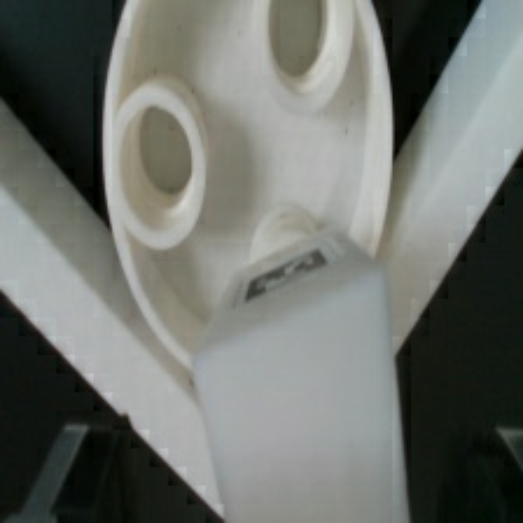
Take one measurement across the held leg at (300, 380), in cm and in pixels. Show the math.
Physical size ≈ 3.8 cm
Opposite edges: (197, 388), (395, 373)
Size in the image = √((395 - 197)² + (388 - 373)²) = 199 px
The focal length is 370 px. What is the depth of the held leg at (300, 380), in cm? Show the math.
Depth = focal length × physical size / size in the image = 370 × 3.8 / 199 = 7.1 cm
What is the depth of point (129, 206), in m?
0.136
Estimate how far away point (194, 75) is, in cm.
14.9
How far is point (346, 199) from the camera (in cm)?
16.2
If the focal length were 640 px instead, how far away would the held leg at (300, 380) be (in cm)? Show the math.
Depth = focal length × physical size / size in the image = 640 × 3.8 / 199 = 12.2 cm
